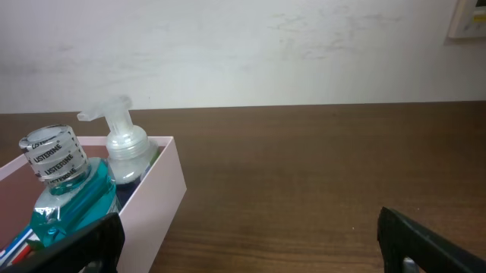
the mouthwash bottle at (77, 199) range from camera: 0.177 m
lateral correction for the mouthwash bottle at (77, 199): left
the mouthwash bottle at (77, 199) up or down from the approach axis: down
